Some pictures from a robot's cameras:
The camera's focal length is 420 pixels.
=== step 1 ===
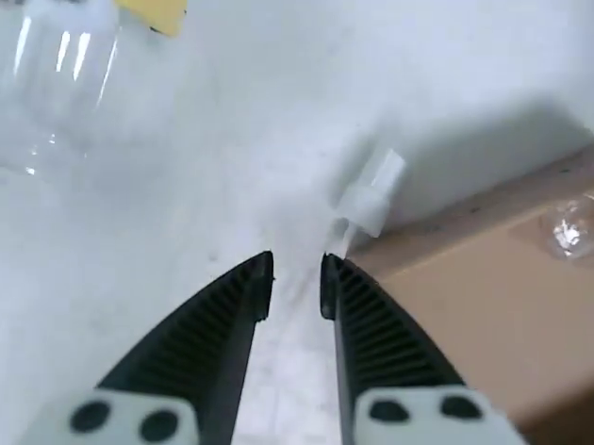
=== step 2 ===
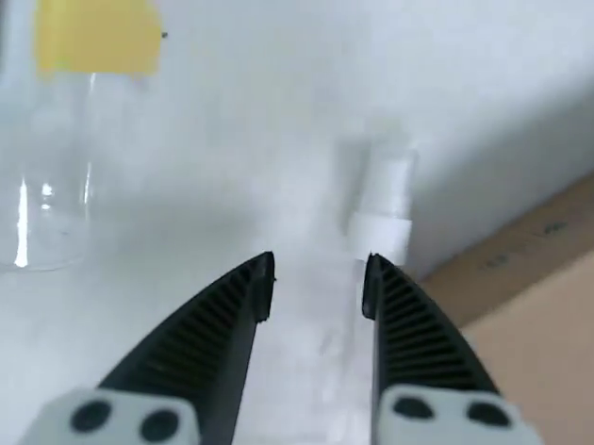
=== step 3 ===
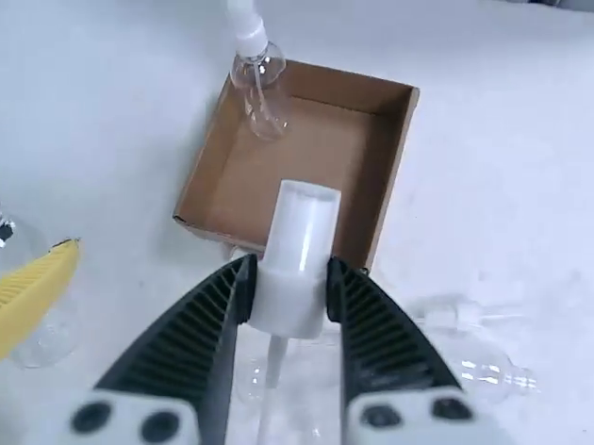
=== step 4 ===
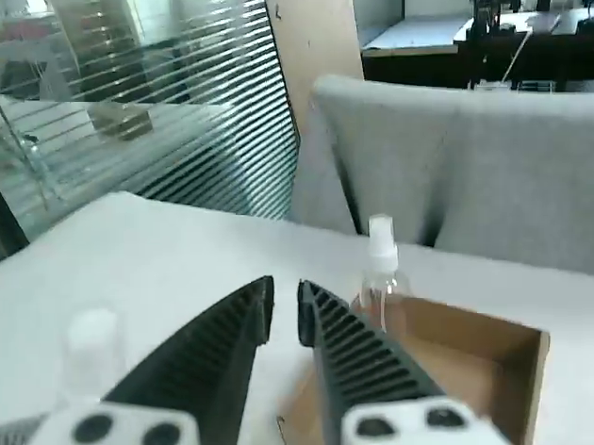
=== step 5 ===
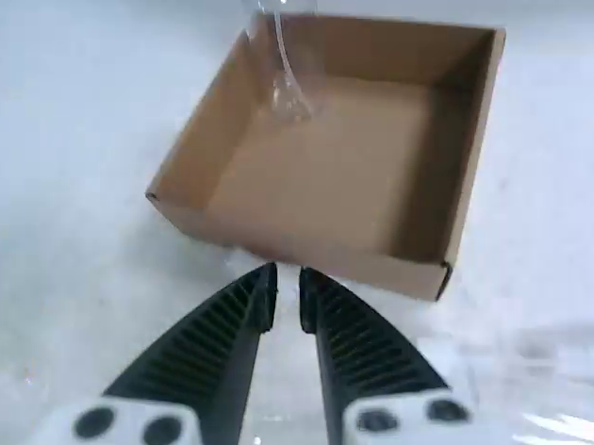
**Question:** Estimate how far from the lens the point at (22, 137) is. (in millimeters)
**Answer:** 345 millimeters

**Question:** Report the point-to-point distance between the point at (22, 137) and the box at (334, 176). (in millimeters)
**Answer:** 255 millimeters

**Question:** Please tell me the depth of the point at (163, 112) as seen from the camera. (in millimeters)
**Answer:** 341 millimeters

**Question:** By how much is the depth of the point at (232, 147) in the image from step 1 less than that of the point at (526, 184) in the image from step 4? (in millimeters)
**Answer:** 220 millimeters

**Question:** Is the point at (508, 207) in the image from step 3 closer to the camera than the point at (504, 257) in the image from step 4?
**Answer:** yes

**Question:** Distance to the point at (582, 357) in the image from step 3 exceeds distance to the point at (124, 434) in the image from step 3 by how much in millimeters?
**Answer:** 255 millimeters

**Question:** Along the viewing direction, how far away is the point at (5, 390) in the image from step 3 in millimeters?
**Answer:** 347 millimeters

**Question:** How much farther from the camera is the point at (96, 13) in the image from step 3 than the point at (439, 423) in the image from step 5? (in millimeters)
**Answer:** 397 millimeters

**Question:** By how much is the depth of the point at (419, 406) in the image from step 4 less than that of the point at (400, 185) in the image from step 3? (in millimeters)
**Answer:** 302 millimeters

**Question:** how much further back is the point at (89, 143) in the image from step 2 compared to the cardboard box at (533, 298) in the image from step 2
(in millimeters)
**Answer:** 39 millimeters

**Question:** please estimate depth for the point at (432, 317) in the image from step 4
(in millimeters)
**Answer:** 394 millimeters

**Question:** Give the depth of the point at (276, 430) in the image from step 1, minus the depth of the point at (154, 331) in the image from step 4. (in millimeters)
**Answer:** -254 millimeters

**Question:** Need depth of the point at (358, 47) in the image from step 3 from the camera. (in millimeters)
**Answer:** 430 millimeters

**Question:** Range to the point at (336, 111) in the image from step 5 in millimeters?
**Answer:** 308 millimeters

